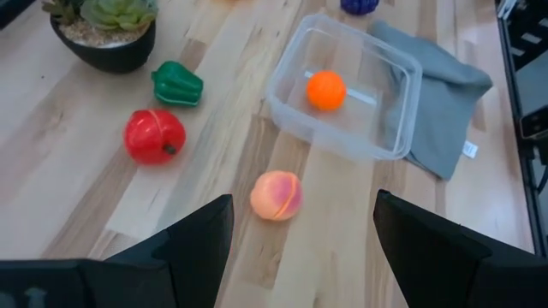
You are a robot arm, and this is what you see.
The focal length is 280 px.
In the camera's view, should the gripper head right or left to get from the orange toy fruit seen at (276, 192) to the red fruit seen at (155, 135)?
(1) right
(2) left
(2)
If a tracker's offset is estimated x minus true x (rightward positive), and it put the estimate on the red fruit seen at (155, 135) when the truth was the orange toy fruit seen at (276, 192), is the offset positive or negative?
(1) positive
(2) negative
(2)
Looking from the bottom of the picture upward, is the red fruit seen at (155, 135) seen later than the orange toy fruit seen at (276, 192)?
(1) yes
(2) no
(1)
